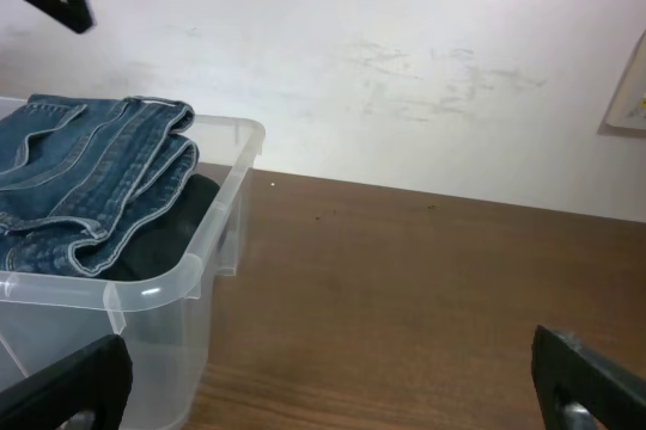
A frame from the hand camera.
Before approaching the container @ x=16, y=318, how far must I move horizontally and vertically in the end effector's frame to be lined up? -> left by 14.0 cm / down by 4.8 cm
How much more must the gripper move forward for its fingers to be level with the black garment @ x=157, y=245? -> 15.6 cm
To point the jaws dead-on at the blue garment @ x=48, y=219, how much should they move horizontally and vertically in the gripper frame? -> left by 16.0 cm / down by 2.7 cm
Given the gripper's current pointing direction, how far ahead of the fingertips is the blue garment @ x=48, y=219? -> 13.4 cm
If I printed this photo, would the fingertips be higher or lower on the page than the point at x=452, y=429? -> higher
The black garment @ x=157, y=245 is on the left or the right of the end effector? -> left
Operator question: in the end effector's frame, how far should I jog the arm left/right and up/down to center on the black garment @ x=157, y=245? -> left by 10.7 cm / down by 5.7 cm
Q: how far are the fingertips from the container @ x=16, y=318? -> 16.4 cm
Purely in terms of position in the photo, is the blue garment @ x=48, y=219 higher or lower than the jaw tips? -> higher
